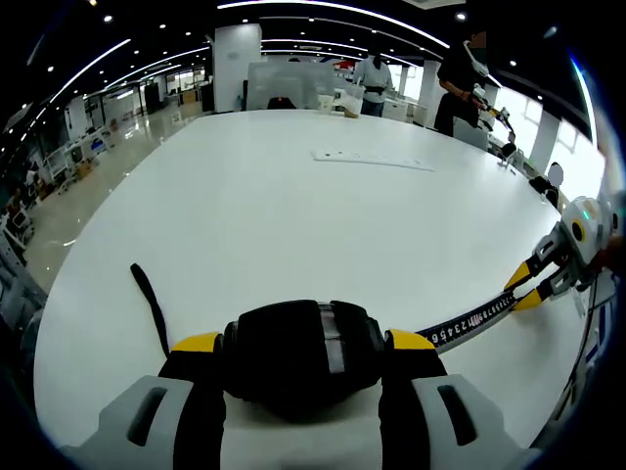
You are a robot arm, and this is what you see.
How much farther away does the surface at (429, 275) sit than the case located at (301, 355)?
13.4 centimetres.
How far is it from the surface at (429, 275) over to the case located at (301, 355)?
19.4 centimetres.
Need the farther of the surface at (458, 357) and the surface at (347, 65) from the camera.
The surface at (347, 65).
